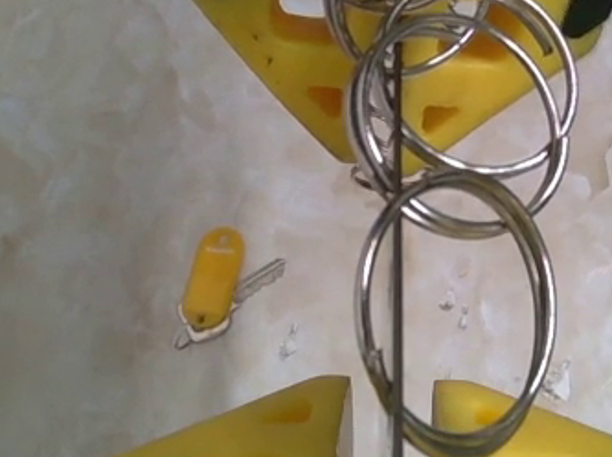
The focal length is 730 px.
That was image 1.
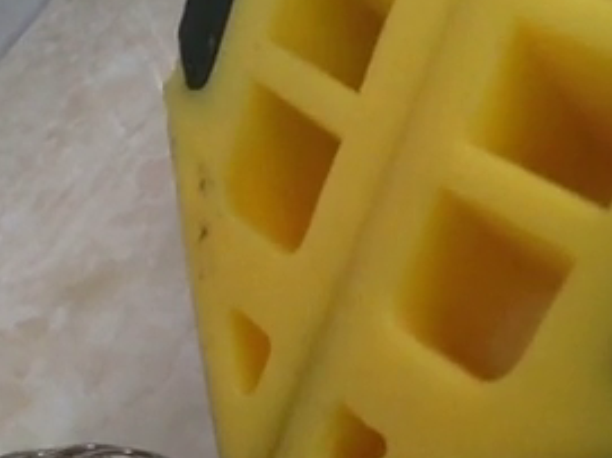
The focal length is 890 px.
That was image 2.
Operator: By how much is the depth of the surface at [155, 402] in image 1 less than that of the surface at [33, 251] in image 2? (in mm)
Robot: 164 millimeters
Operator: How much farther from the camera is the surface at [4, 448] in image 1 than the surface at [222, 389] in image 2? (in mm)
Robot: 265 millimeters
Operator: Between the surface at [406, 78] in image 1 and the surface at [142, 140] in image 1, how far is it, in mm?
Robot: 306 millimeters
